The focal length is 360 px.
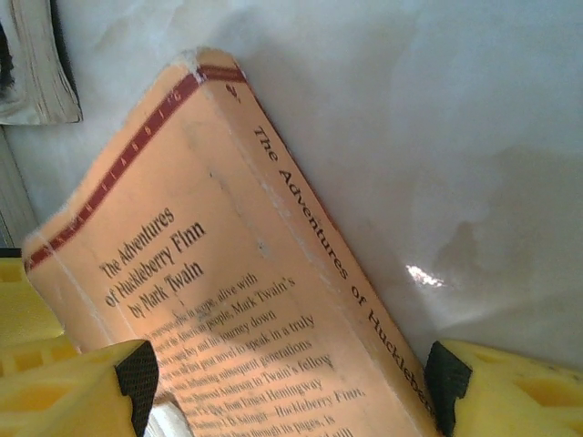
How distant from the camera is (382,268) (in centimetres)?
9.1

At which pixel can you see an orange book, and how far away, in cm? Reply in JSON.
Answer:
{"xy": [228, 273], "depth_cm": 9.0}

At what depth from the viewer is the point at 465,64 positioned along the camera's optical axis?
0.068 meters

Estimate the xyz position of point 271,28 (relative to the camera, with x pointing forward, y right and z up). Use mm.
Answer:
(87, -5, 47)

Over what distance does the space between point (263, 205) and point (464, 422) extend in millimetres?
64

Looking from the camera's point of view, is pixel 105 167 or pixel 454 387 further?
pixel 105 167

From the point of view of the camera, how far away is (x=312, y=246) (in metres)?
0.080

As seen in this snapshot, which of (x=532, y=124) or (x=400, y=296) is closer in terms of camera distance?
(x=532, y=124)

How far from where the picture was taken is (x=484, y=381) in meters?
0.069

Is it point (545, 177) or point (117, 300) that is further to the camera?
point (117, 300)

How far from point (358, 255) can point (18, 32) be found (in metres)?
0.130

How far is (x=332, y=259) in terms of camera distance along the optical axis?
84 mm

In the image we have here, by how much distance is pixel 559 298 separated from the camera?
72 millimetres

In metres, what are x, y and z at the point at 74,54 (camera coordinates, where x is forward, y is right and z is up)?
(0.129, -0.079, 0.061)

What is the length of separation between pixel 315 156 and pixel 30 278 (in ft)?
0.440

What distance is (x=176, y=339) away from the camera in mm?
110

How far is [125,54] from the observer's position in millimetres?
115
